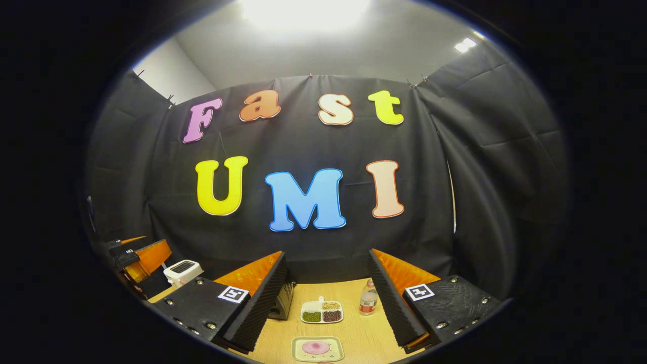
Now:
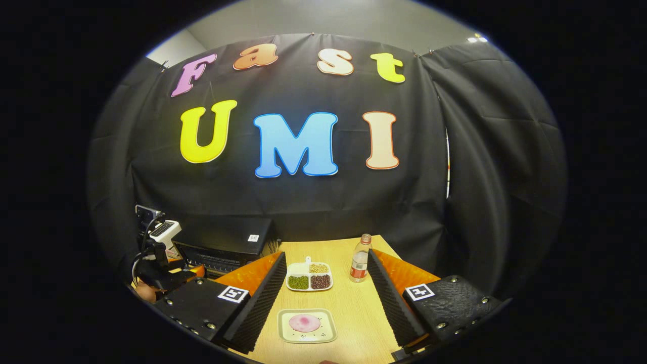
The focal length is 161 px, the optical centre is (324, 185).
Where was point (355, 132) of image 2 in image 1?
[360, 185]
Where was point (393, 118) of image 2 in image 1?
[395, 165]
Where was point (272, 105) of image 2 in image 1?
[281, 162]
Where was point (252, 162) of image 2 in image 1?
[266, 217]
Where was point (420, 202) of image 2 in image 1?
[428, 241]
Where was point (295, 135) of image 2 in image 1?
[304, 193]
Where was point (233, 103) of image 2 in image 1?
[244, 160]
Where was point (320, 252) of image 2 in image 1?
[332, 293]
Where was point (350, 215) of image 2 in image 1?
[361, 260]
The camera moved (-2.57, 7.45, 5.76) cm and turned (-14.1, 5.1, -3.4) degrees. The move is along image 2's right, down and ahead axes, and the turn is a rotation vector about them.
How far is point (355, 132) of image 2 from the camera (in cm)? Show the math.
Match in image 1: (360, 185)
Lens distortion: too large to triangulate
Estimated depth ≈ 58.0 cm
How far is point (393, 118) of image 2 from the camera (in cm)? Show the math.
Match in image 1: (395, 165)
Lens distortion: too large to triangulate
Estimated depth ≈ 57.5 cm
